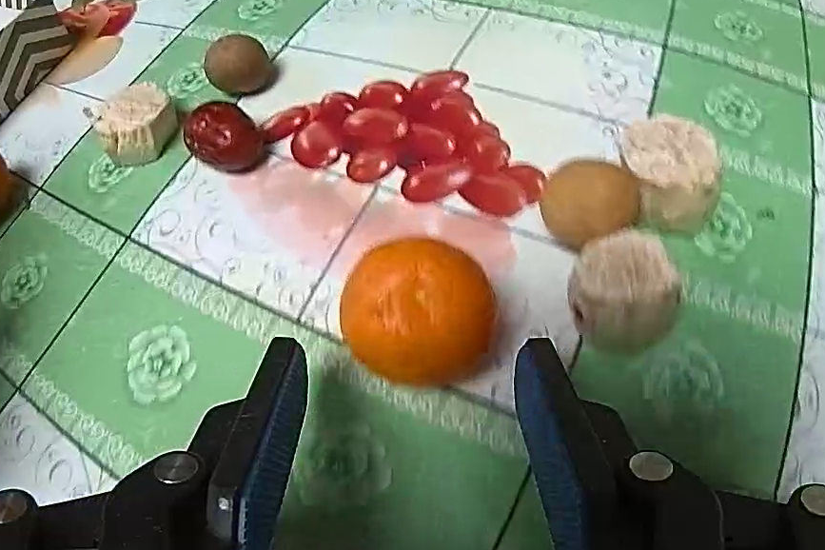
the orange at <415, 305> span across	3.2 centimetres
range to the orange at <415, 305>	11.5 centimetres
